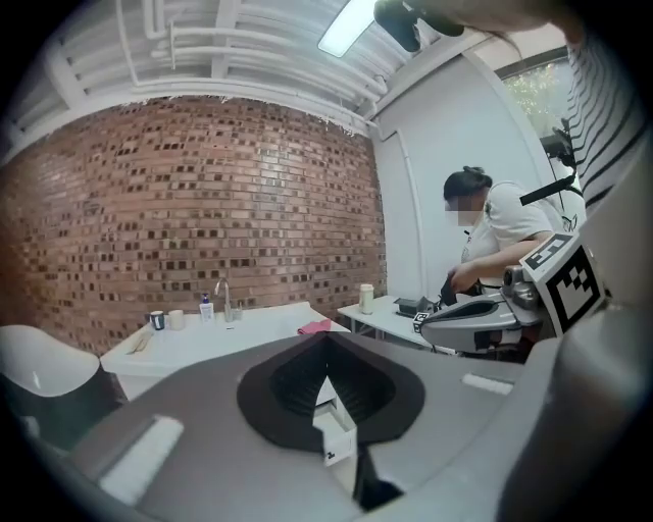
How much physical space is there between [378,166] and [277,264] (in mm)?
1428

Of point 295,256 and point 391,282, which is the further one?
point 391,282

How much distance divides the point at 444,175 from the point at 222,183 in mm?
1559

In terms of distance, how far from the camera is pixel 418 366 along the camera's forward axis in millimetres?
54

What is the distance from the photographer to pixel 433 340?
141 mm

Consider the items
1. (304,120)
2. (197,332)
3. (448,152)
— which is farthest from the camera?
(304,120)

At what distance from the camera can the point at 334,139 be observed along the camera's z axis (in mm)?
1213

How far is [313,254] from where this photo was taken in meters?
1.095

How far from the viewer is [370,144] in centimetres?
145.0

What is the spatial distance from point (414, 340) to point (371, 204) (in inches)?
47.47

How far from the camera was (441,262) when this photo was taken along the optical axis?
1.016 m

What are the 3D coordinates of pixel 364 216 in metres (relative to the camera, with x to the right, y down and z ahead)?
(0.348, -0.387, 1.345)

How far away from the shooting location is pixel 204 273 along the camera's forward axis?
753 mm

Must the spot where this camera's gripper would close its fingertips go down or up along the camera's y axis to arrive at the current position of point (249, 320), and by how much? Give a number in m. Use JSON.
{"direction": "down", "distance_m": 0.294}

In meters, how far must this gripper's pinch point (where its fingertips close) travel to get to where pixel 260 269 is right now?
0.907

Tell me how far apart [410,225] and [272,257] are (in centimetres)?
113.8

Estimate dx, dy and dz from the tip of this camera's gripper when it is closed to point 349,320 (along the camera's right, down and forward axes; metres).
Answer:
(0.185, 0.460, 1.118)

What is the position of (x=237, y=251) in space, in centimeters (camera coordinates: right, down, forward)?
(-53.3, -4.8, 85.0)

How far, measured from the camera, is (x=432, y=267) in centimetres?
108.1

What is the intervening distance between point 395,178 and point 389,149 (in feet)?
1.145

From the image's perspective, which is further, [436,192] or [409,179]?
[409,179]

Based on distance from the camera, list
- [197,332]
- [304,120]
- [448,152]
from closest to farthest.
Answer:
[197,332]
[448,152]
[304,120]

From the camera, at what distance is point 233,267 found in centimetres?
83.6

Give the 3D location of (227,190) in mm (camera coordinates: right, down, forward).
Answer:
(-615, -430, 815)

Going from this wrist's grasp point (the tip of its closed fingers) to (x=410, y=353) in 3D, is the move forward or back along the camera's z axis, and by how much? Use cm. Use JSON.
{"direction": "back", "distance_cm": 4.3}

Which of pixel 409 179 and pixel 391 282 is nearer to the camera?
pixel 409 179

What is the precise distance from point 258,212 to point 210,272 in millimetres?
468
